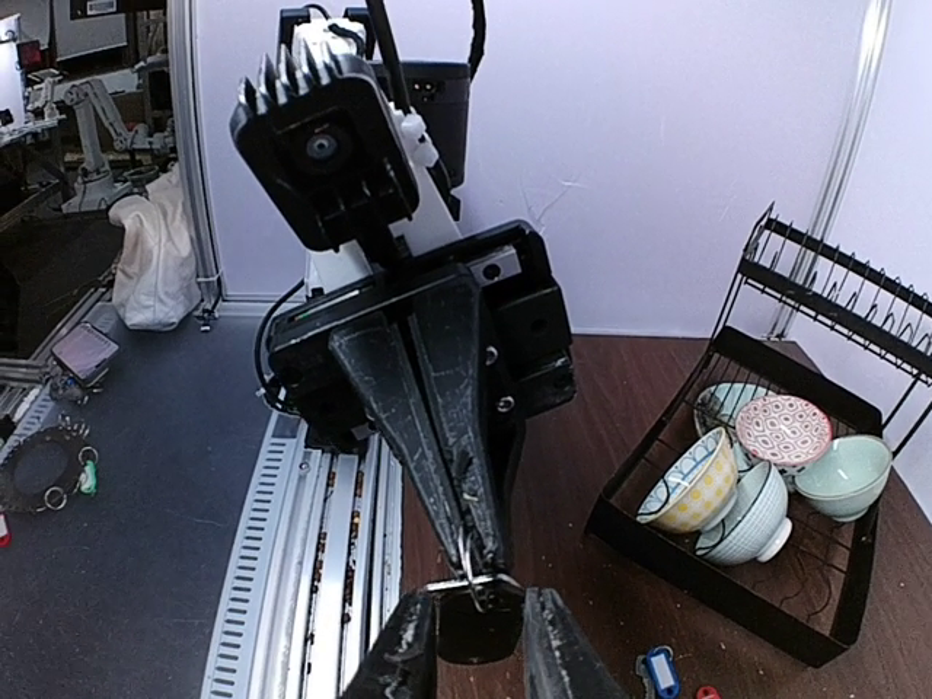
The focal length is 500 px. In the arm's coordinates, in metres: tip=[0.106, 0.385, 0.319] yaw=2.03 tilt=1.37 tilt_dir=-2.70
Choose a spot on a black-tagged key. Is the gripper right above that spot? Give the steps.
Black-tagged key: pixel (474, 629)
Where the gripper would land: (472, 644)
Gap right in the picture: about 0.000 m
Gap up in the picture: about 0.004 m
Picture right, in the arm's axes = (cos(yaw), sin(yaw)) = (cos(2.03), sin(2.03)) = (-0.443, 0.896)
Picture up, in the arm's axes = (-sin(yaw), cos(yaw)) = (-0.896, -0.443)
Move = gap right * picture right + gap up * picture up = 0.000 * (-0.443, 0.896) + 0.004 * (-0.896, -0.443) = (-0.004, -0.002) m
New position = tip + move = (0.106, 0.385) + (-0.004, -0.002) = (0.102, 0.383) m
Length of the move = sqrt((-0.004)^2 + (-0.002)^2) = 0.004 m
Lined up (within 0.02 m)? 0.004 < 0.02, so yes
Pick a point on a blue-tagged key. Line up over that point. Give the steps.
Blue-tagged key: pixel (660, 676)
Where the gripper would land: (472, 644)
Gap right in the picture: about 0.180 m
Gap up in the picture: about 0.067 m (measured in the arm's xy plane; from this camera angle, the point appears below the landing spot)
Picture right, in the arm's axes = (cos(yaw), sin(yaw)) = (cos(2.03), sin(2.03)) = (-0.443, 0.896)
Picture up, in the arm's axes = (-sin(yaw), cos(yaw)) = (-0.896, -0.443)
Move = gap right * picture right + gap up * picture up = 0.180 * (-0.443, 0.896) + 0.067 * (-0.896, -0.443) = (-0.140, 0.132) m
New position = tip + move = (0.106, 0.385) + (-0.140, 0.132) = (-0.034, 0.517) m
Length of the move = sqrt((-0.140)^2 + 0.132^2) = 0.192 m
Lined up to begin with (within 0.02 m)? 0.192 >= 0.02, so no
